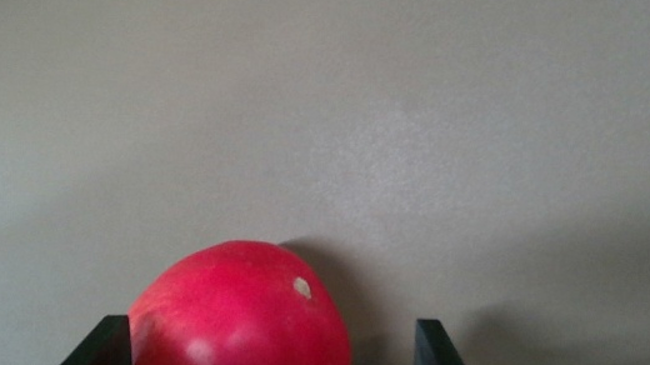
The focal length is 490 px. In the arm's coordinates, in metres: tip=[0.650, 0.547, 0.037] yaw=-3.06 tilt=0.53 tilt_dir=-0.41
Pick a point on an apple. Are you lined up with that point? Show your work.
Apple: at (239, 345)
Where the gripper would land: (278, 329)
Error right in the image ≈ 0.001 m
Error up in the image ≈ 0.000 m
Image right, in the arm's axes = (cos(yaw), sin(yaw)) = (cos(-3.06), sin(-3.06)) = (-0.997, -0.082)
Image up, in the arm's axes = (-sin(yaw), cos(yaw)) = (0.082, -0.997)
Move = error right · image right + error up · image up = 0.001 · (-0.997, -0.082) + 0.000 · (0.082, -0.997) = (-0.001, 0.000) m
New position = tip + move = (0.650, 0.547) + (-0.001, 0.000) = (0.649, 0.547) m
Length of the move = √((-0.001)² + 0.000²) = 0.001 m
Lined up (within 0.02 m)? 0.001 < 0.02, so yes
